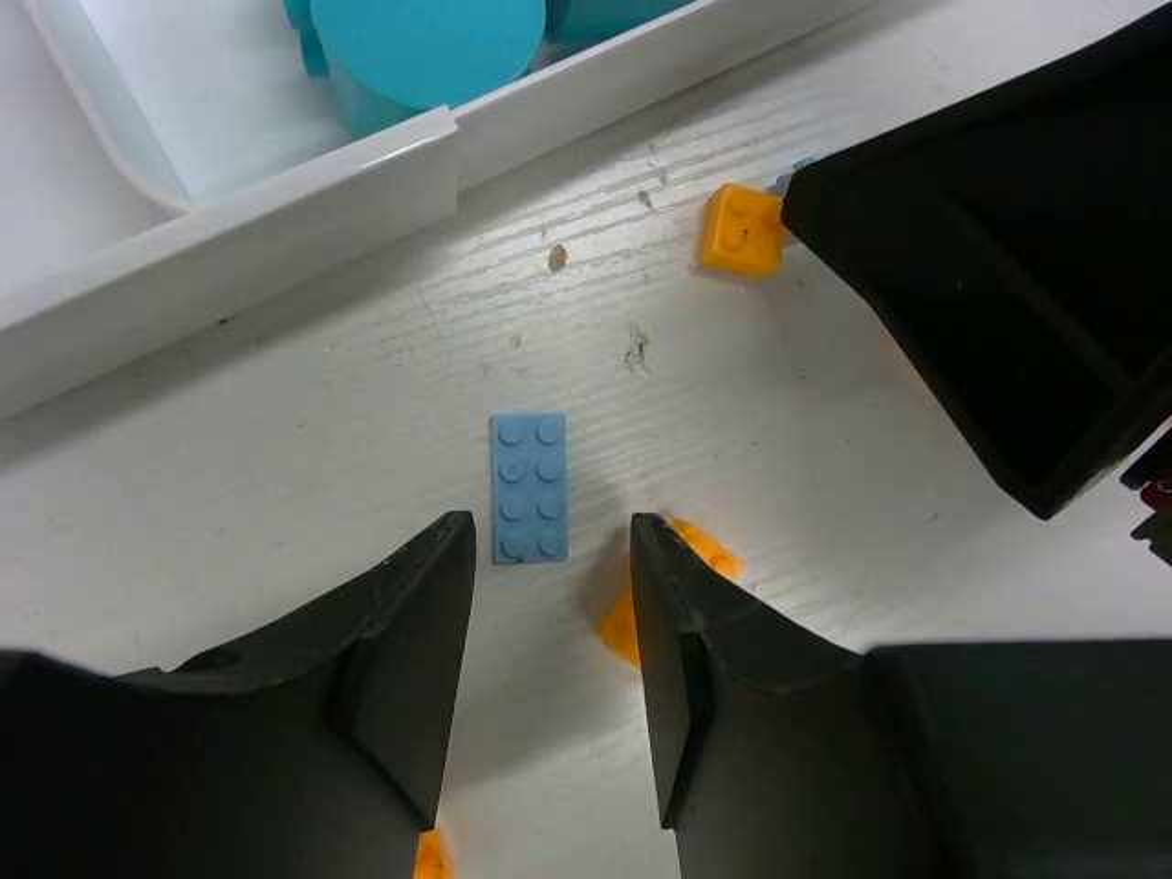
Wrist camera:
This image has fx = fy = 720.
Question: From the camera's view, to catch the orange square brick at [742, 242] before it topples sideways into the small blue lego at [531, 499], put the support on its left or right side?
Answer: Left.

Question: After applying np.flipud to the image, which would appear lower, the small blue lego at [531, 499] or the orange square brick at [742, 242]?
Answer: The orange square brick.

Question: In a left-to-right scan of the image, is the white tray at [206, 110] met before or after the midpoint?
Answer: Before.

